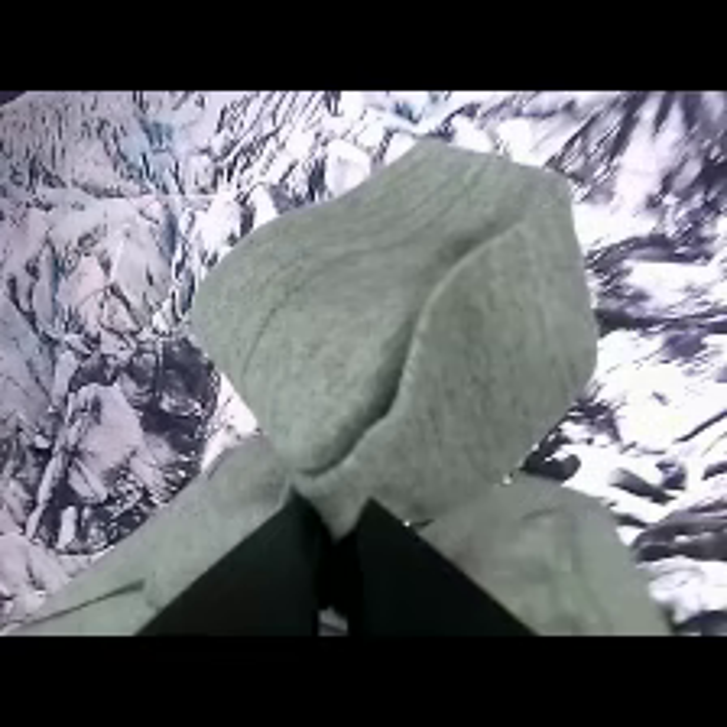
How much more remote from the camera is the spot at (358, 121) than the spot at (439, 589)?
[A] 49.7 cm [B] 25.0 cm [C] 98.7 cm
[B]
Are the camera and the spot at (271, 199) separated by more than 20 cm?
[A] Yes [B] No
[A]
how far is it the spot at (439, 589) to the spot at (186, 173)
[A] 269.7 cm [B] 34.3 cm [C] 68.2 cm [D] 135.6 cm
[B]
